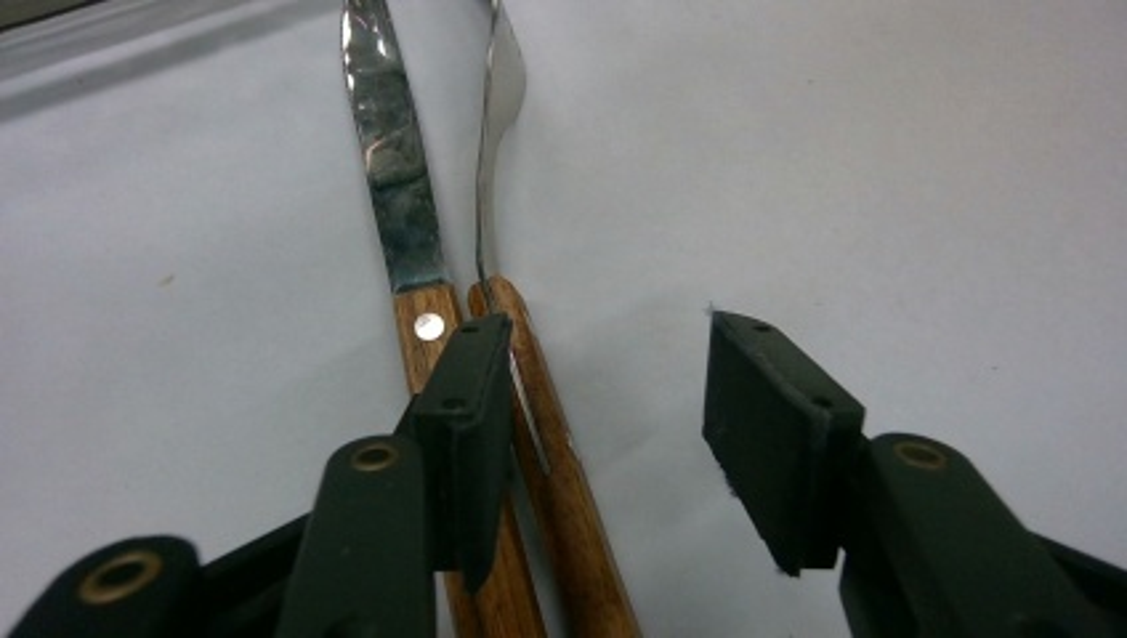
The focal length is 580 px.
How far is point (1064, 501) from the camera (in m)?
0.125
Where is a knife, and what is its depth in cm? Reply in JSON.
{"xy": [498, 612], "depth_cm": 9.8}
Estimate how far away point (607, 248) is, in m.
0.139
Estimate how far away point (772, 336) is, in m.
0.089
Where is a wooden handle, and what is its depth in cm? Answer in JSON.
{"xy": [596, 602], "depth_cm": 10.8}
